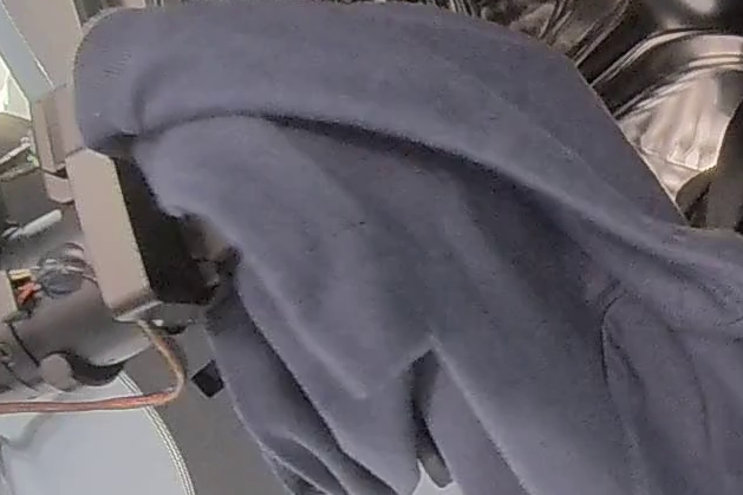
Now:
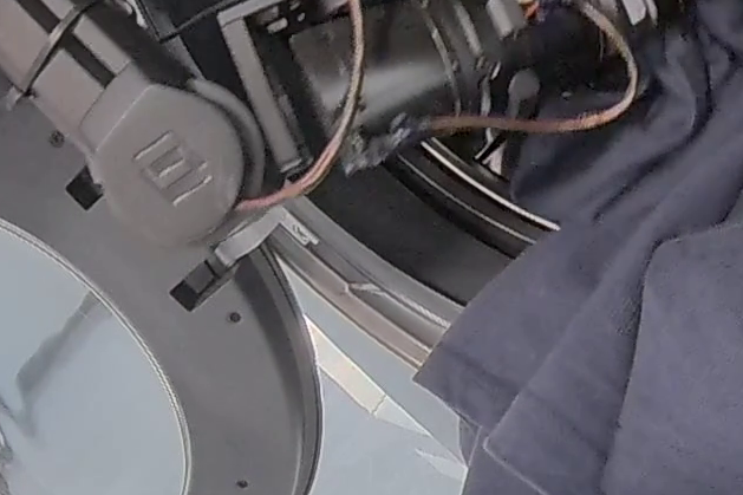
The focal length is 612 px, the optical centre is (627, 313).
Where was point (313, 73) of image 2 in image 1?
moved
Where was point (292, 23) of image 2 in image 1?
moved
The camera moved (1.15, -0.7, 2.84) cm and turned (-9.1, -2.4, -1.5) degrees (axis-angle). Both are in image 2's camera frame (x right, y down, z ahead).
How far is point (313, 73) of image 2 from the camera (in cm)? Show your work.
Same point in image 1: it moved, so can't triangulate
Depth by eye ≈ 18.0 cm
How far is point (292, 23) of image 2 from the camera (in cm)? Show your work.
Same point in image 1: it moved, so can't triangulate
Depth by eye ≈ 17.6 cm
